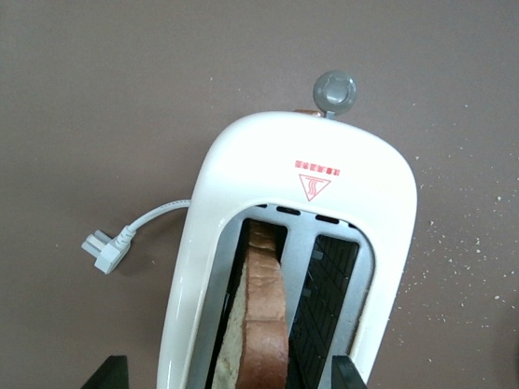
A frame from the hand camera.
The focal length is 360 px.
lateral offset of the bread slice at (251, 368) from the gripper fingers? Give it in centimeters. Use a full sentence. I need to move sideways to line up with the bread slice at (251, 368), and the move is 1.0 centimeters to the right.
